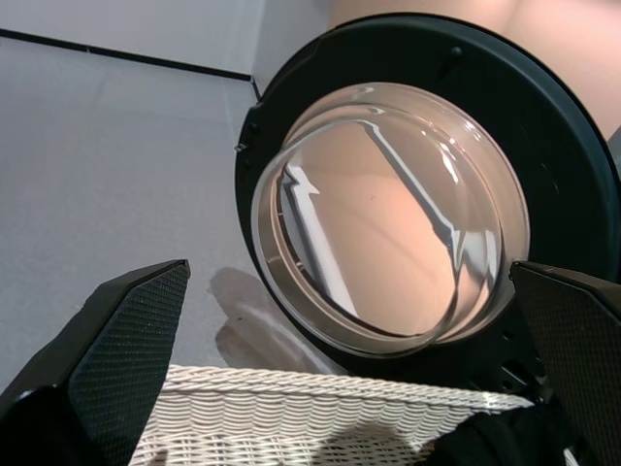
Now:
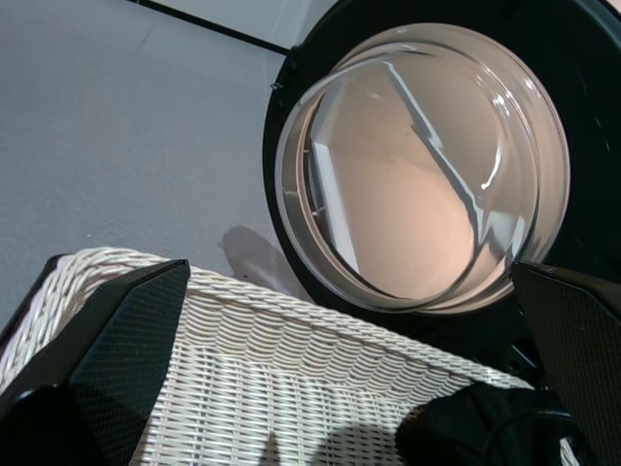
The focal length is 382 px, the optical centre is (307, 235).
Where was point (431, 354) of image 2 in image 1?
[429, 394]
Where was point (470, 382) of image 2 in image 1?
[470, 410]
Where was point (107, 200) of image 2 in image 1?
[90, 266]
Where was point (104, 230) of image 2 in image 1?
hidden
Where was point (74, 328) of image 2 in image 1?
on the gripper
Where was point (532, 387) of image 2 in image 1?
[529, 402]
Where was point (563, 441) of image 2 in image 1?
[566, 451]
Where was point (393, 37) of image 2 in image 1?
[343, 100]
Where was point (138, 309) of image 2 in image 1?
on the gripper
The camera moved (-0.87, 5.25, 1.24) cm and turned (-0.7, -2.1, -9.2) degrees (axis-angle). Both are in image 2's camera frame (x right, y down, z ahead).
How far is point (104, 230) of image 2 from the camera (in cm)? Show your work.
Same point in image 1: hidden, so can't triangulate
Estimated depth ≈ 65.5 cm
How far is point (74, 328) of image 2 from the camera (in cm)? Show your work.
Same point in image 1: it moves with the camera, so can't triangulate
Estimated depth ≈ 7.2 cm
